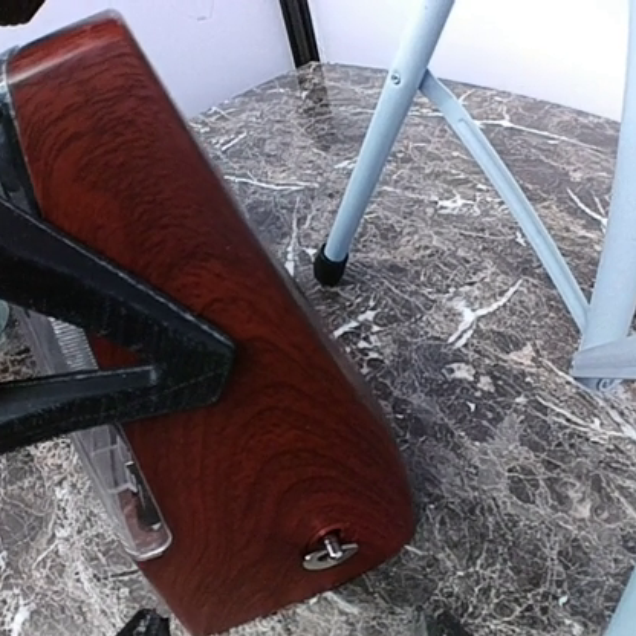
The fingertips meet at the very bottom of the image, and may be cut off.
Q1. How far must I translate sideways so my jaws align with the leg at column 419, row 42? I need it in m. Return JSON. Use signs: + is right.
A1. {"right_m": 0.047}

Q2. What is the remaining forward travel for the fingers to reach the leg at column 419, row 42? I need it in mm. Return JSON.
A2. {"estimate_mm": 136}

